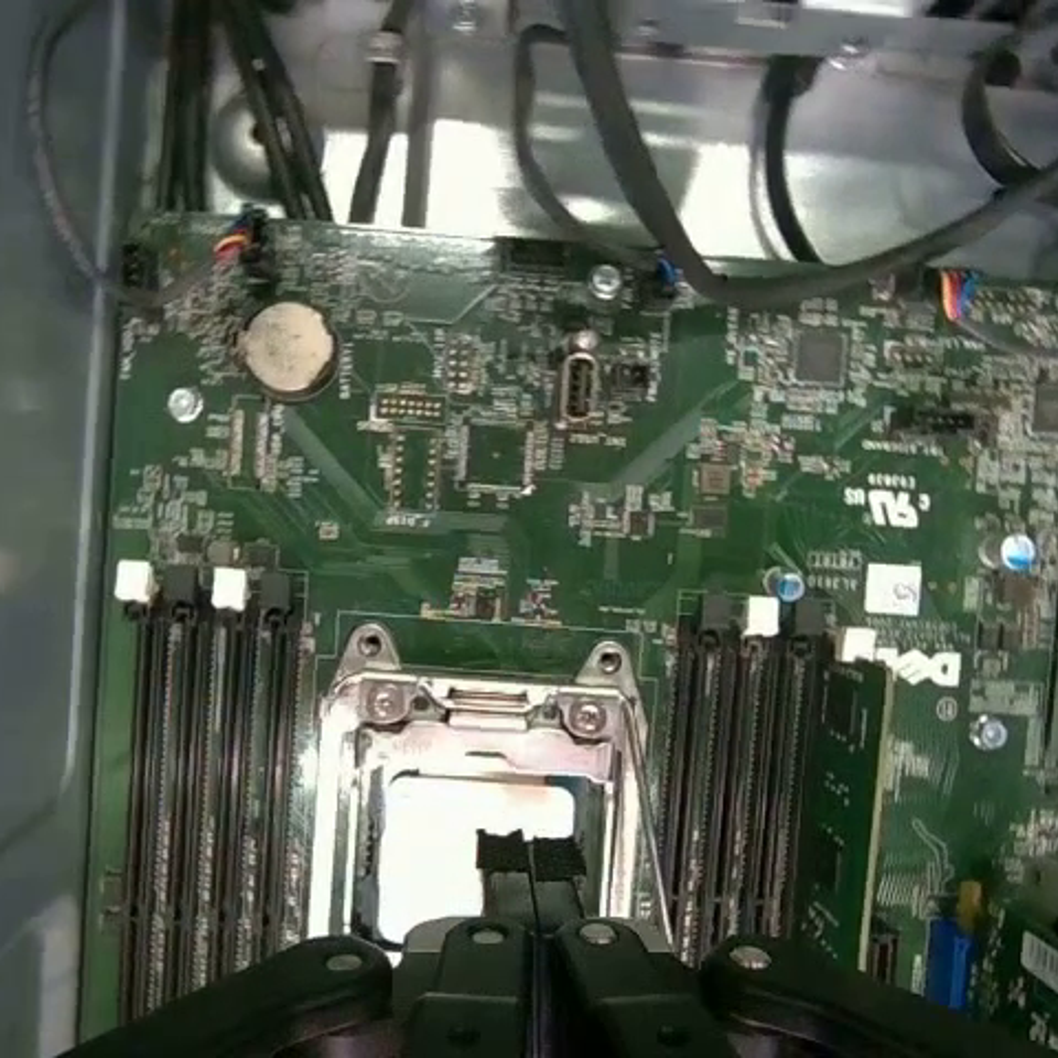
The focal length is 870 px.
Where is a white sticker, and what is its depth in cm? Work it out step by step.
Position in the image: (893, 585)
Edges: (865, 588), (920, 591)
Size in pixels = √((920 − 865)² + (591 − 588)²) = 55 px
Physical size ≈ 1.4 cm
Depth = focal length × physical size ÷ size in pixels = 870 × 1.4 ÷ 55 = 22.1 cm
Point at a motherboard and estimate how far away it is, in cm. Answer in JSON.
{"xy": [503, 534], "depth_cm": 20.7}
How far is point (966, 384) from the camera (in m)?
0.207
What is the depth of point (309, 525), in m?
0.205
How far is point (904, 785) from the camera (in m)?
0.211
